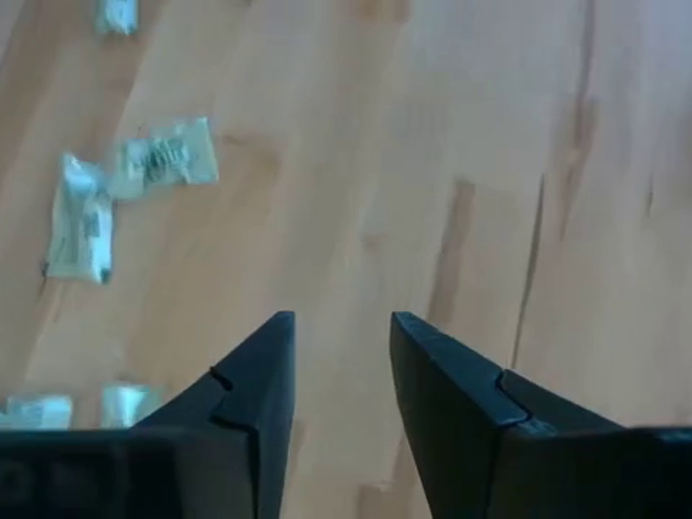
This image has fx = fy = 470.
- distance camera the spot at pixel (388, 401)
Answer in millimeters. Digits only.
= 219
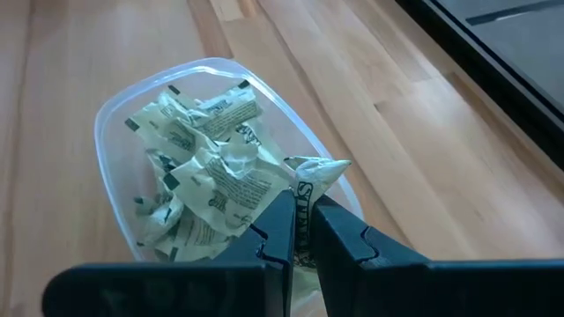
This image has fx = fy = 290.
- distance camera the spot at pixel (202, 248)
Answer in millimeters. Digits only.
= 112
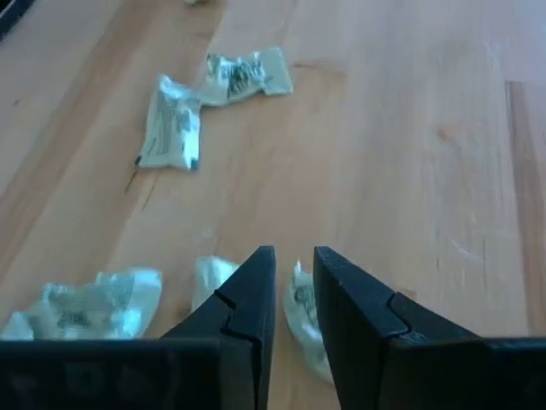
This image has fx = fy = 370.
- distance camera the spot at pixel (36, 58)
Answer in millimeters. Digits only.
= 231
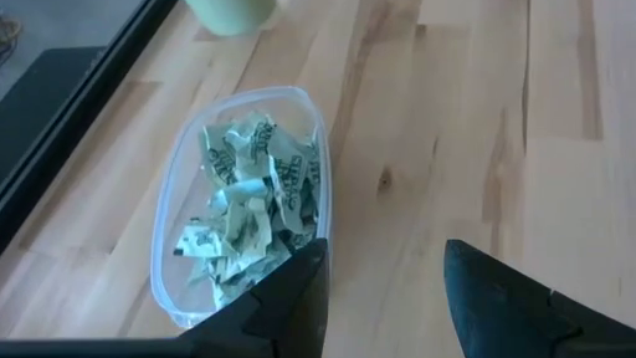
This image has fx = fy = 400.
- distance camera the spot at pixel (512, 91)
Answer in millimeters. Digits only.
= 266
